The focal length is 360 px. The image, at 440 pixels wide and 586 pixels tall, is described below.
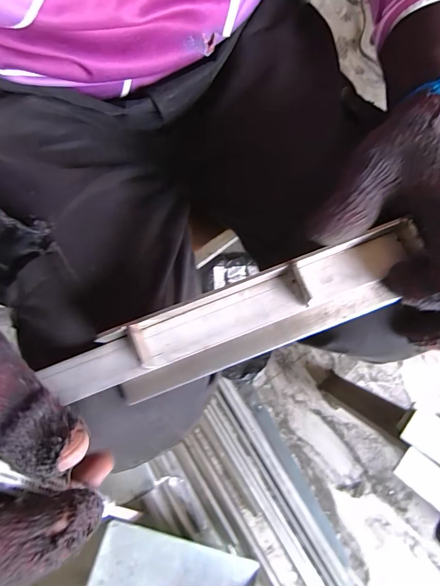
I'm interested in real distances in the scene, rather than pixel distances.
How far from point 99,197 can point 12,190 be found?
6.8 cm

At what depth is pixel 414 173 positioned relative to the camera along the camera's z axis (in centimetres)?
19.8

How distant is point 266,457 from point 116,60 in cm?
63.6

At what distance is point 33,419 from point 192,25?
0.893 ft

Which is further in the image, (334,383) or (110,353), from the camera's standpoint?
(334,383)

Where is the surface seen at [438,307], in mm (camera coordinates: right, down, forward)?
(119, 8, 194)

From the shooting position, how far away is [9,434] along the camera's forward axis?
14.4cm

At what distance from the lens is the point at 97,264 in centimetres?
24.3

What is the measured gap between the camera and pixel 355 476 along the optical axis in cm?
65.1

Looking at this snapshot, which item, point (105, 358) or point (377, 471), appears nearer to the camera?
point (105, 358)

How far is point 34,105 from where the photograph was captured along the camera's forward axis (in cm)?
27.9

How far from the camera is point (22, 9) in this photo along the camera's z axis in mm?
201

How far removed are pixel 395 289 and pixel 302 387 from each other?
49.9cm

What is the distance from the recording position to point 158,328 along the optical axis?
223 millimetres

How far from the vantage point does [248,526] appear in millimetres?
641

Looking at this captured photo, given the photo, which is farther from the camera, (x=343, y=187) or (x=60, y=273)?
(x=60, y=273)

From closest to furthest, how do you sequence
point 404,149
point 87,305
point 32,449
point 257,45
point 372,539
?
1. point 32,449
2. point 404,149
3. point 87,305
4. point 257,45
5. point 372,539

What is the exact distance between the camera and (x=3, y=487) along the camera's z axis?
0.471 ft

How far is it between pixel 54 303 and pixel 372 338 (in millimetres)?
211

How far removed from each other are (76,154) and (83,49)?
0.073 m

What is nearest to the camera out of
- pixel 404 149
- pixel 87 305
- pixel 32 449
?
pixel 32 449

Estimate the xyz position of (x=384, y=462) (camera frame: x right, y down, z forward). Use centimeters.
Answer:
(29.5, 30.3, 65.1)

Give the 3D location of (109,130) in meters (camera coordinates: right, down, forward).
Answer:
(-0.093, -0.138, 0.298)
